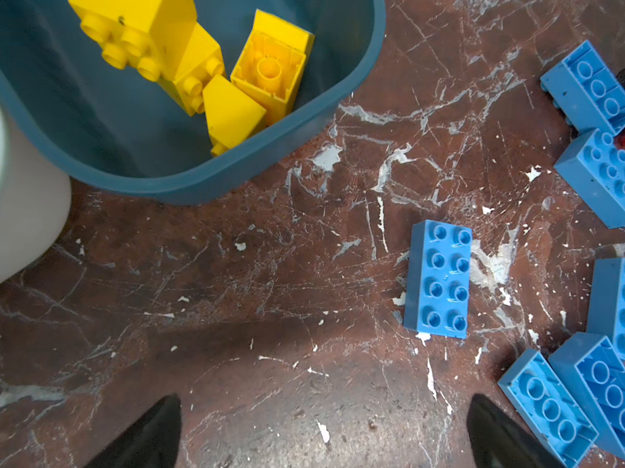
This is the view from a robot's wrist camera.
Q1. If you stood where the camera is, facing the same way, which way, left or right, would you turn your head to look straight at the blue brick near (586,363)?
(a) right
(b) left
A1. a

Q2. Suppose the long blue lego near (532,387) stays put and the gripper edges left from the camera's view. Does the gap between them shrink?
(a) yes
(b) no
A2. b

